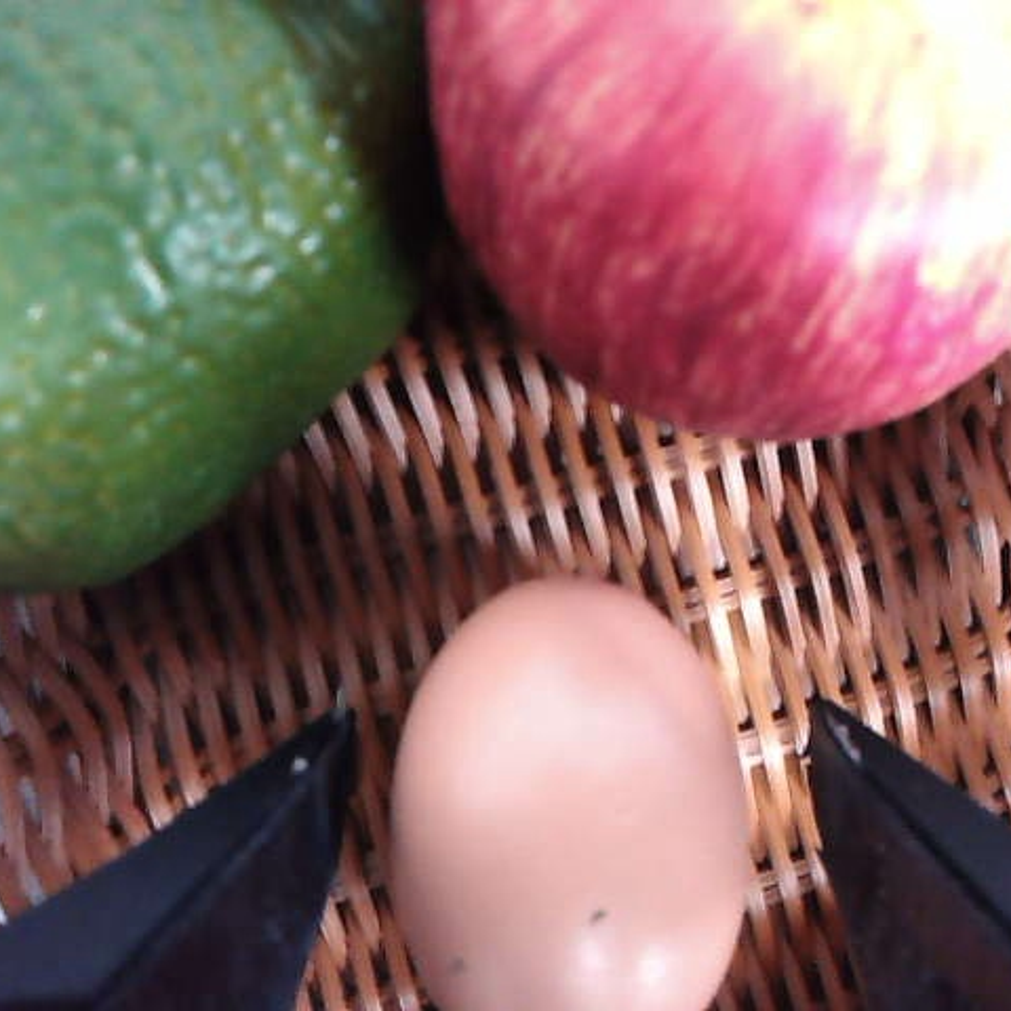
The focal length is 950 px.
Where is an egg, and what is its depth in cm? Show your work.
Location: (571, 868)
Edge pixels: (392, 795), (742, 795)
Apparent size = 742 - 392 = 350 px
True size: about 4.1 cm
Depth = focal length * true size / apparent size = 950 * 4.1 / 350 = 11.1 cm
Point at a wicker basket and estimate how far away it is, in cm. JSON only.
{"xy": [1001, 569], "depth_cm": 14.2}
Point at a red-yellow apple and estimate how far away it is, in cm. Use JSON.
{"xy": [771, 220], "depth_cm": 6.9}
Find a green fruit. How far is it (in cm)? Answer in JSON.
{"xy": [165, 201], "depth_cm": 8.3}
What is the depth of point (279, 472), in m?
0.14
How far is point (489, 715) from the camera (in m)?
0.11
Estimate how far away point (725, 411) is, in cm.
8.8
